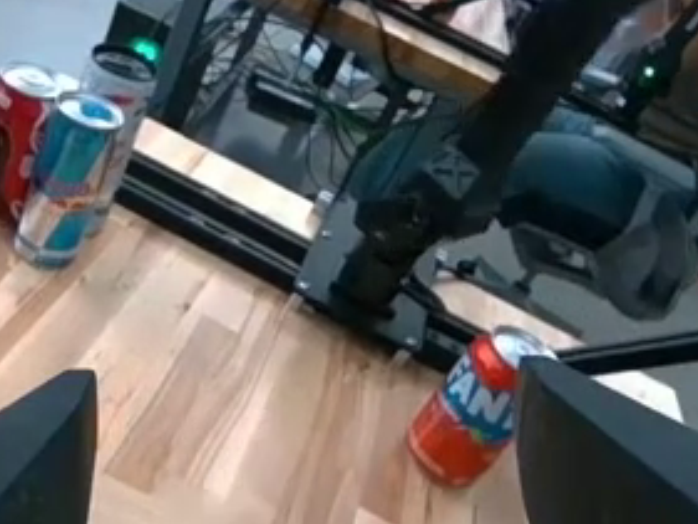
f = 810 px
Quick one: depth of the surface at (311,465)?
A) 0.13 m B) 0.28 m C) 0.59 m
C) 0.59 m
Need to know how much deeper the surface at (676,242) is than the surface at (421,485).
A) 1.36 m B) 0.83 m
A) 1.36 m
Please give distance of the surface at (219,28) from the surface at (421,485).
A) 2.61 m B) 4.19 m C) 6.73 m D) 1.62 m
D) 1.62 m
